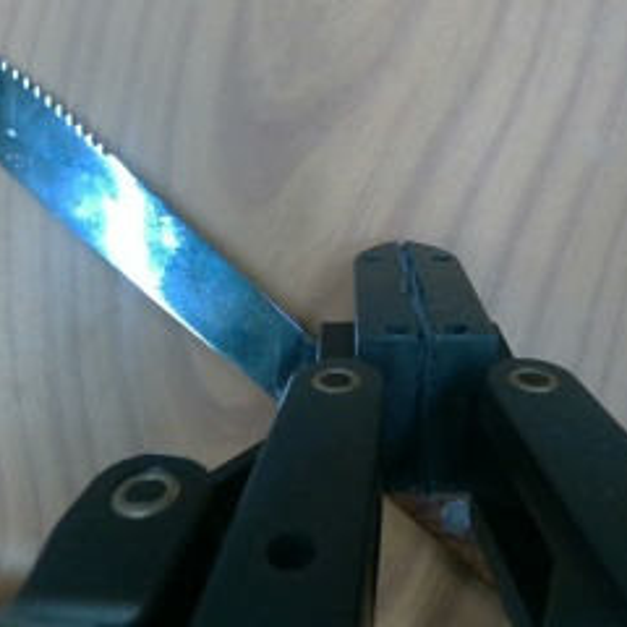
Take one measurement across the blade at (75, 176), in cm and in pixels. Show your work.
True span: about 1.5 cm
Opposite edges: (47, 208), (100, 150)
Apparent span = sqrt((100 - 47)^2 + (208 - 150)^2) = 79 px
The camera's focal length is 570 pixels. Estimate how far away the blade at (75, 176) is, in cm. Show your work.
Depth = focal length * true span / apparent span = 570 * 1.5 / 79 = 10.8 cm
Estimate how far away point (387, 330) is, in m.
0.08
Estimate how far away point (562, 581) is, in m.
0.05
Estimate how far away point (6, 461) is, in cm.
11.1
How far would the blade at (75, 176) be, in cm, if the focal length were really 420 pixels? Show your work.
Depth = focal length * true span / apparent span = 420 * 1.5 / 79 = 8.0 cm
